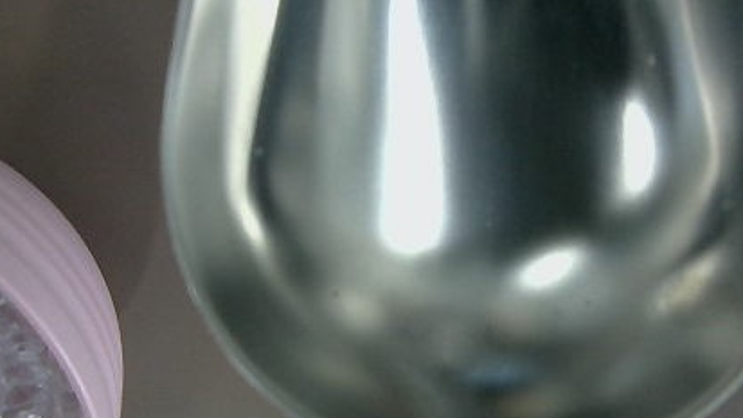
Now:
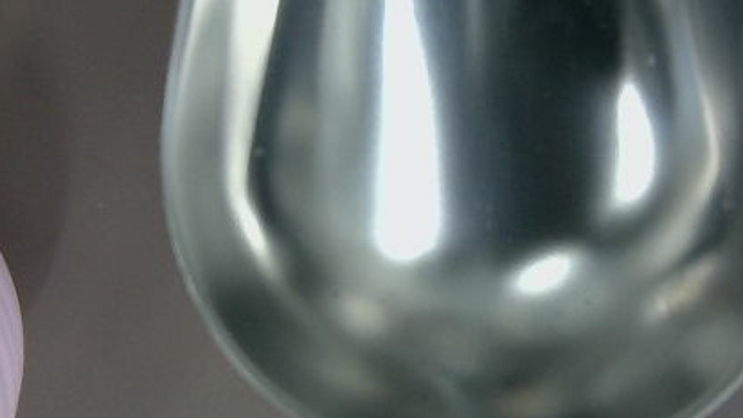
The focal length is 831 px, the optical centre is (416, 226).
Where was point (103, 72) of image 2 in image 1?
hidden
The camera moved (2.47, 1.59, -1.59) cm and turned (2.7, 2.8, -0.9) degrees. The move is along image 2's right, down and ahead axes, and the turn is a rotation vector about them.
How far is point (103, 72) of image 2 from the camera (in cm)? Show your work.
Match in image 1: hidden, so can't triangulate
Estimated depth ≈ 32.0 cm
